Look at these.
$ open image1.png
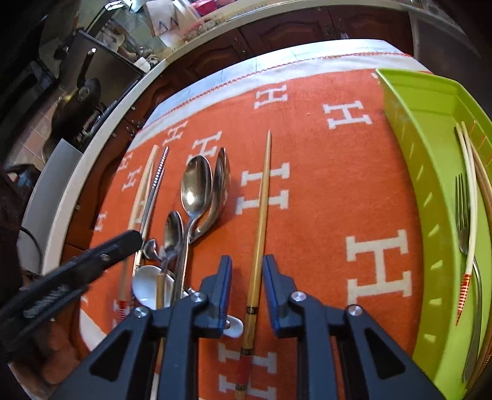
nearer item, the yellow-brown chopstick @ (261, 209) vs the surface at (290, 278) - The surface at (290, 278)
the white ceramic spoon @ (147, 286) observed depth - 15 centimetres
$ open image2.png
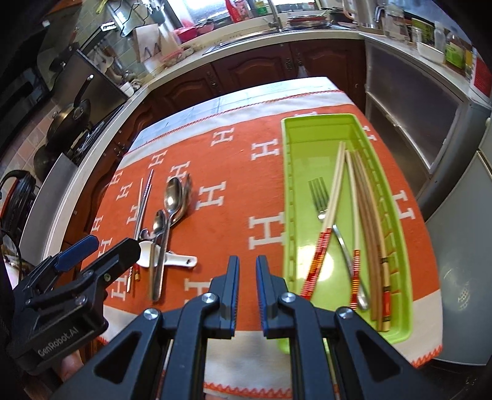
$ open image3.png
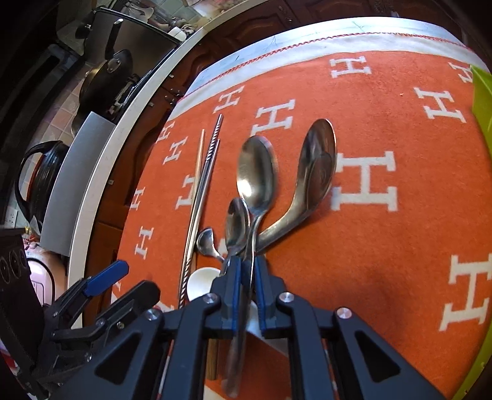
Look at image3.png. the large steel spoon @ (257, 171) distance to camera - 14 centimetres
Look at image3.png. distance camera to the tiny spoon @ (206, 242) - 16 centimetres
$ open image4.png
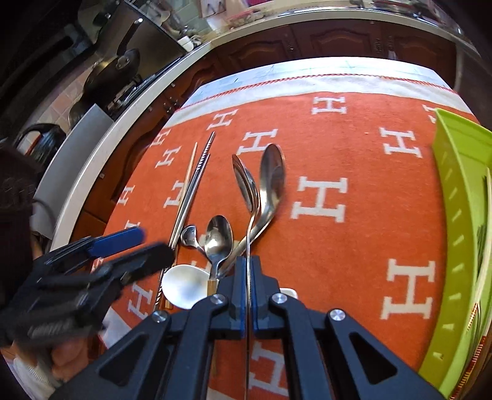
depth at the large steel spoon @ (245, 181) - 15 centimetres
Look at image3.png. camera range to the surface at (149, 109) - 40 centimetres
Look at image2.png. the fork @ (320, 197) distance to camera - 23 centimetres
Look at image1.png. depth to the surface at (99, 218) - 31 centimetres
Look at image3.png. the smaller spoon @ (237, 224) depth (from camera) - 14 centimetres
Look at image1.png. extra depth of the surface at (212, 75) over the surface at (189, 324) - 32 centimetres
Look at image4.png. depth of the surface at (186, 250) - 19 centimetres
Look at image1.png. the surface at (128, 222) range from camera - 24 centimetres
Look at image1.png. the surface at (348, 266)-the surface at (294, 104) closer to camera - The surface at (348, 266)
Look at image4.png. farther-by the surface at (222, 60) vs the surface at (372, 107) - 47 centimetres
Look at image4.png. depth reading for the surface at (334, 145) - 17 centimetres
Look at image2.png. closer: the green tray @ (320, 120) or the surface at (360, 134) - The surface at (360, 134)
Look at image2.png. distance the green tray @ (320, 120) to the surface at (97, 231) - 53 centimetres
